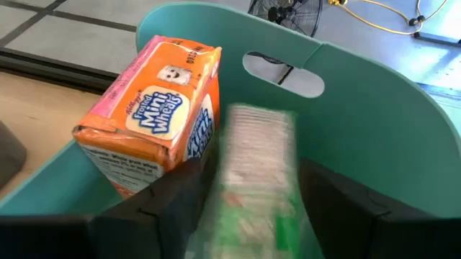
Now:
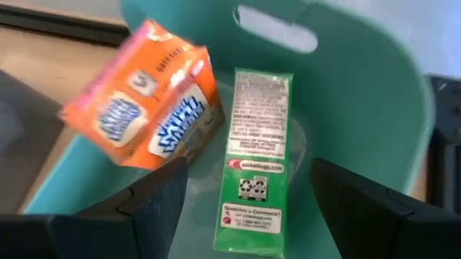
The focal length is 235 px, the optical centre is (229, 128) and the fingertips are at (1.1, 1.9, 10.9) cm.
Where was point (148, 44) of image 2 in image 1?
[168, 46]
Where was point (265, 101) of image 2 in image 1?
[269, 134]
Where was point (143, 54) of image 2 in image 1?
[166, 53]
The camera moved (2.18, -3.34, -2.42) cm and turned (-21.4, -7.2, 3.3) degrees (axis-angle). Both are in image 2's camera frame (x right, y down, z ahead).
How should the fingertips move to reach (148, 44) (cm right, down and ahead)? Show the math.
Match in image 1: (168, 46)
Lens distortion: small
Corrected for the turn = (168, 46) rotated by (21.4, 7.2, -3.3) degrees = (180, -65)
Shift in y = -65 - 44 = -109 px
Pixels from centre = -65 - 128 = -193 px
Depth = (focal length · move down - pixels from centre · move ahead) / shift = (235 · (-3.34) - (-193) · (-2.42)) / (-109) = (-784.9 - 467.06) / (-109) = -1251.96 / (-109) = 11.5 cm
Right of the camera = (x - centre x) · depth / focal length = (148 - 229) · 11.5 / 235 = -4.0 cm
Down from the camera = (y - centre y) · depth / focal length = (44 - 128) · 11.5 / 235 = -4.1 cm
Offset = (right, down, depth) - fingertips = (-4.0, -4.1, 11.5) - (1.1, 1.9, 10.9) = (-5.1, -6.0, 0.6) cm
Between the fingers? no
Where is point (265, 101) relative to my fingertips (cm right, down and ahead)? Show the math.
Match in image 1: (269, 134)
Lens distortion: small
Corrected for the turn = (269, 134) rotated by (21.4, 7.2, -3.3) degrees = (302, 38)
Shift in y = 38 - 101 = -63 px
Pixels from centre = 38 - 128 = -90 px
Depth = (focal length · move down - pixels from centre · move ahead) / shift = (235 · (-3.34) - (-90) · (-2.42)) / (-63) = (-784.9 - 217.8) / (-63) = -1002.7 / (-63) = 15.9 cm
Right of the camera = (x - centre x) · depth / focal length = (265 - 229) · 15.9 / 235 = 2.4 cm
Down from the camera = (y - centre y) · depth / focal length = (101 - 128) · 15.9 / 235 = -1.8 cm
Offset = (right, down, depth) - fingertips = (2.4, -1.8, 15.9) - (1.1, 1.9, 10.9) = (1.3, -3.7, 5.0) cm
Between the fingers? no
